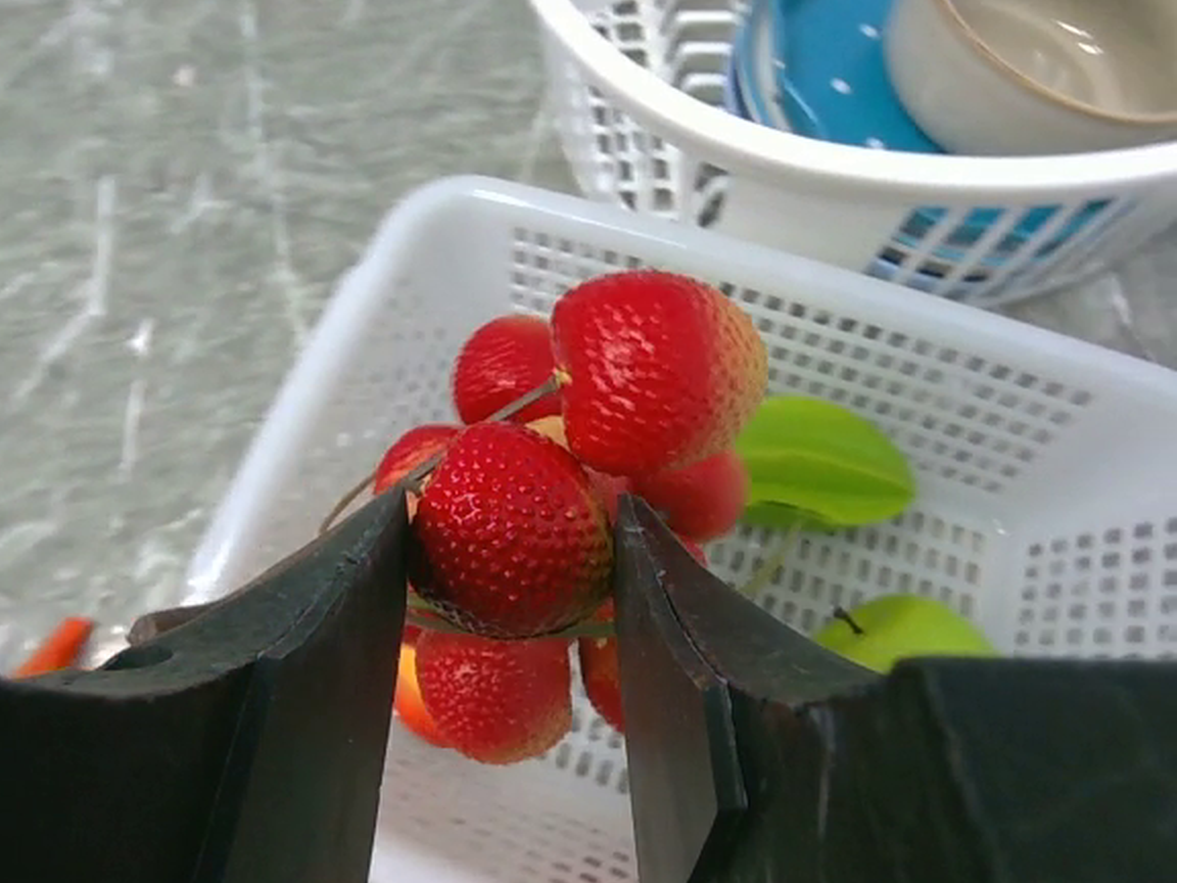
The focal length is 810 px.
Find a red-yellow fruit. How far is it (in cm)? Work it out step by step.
Pixel: (511, 559)
Opposite edges: (511, 424), (511, 636)
Size in the image = 636 - 424 = 212 px
Actual size ≈ 3.6 cm
Distance = focal length · actual size / size in the image = 810 · 3.6 / 212 = 13.8 cm
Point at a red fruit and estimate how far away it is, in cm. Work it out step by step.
Pixel: (661, 360)
Opposite edges: (650, 271), (674, 466)
Size in the image = √((674 - 650)² + (466 - 271)²) = 196 px
Actual size ≈ 3.5 cm
Distance = focal length · actual size / size in the image = 810 · 3.5 / 196 = 14.5 cm
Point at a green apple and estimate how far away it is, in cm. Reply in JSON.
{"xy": [893, 626], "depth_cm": 30.7}
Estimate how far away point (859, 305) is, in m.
0.334
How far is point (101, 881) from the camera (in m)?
0.047
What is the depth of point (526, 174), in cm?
48.1
